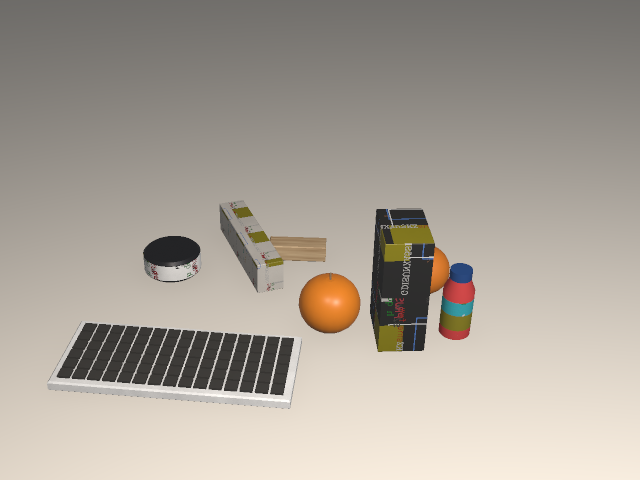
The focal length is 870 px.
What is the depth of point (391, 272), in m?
1.088
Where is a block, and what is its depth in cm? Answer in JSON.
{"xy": [300, 248], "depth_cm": 133.0}
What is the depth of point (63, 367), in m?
1.088
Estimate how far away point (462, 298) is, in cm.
114.3
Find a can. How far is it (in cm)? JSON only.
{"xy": [172, 259], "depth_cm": 127.3}
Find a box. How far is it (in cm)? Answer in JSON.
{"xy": [401, 279], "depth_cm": 109.5}
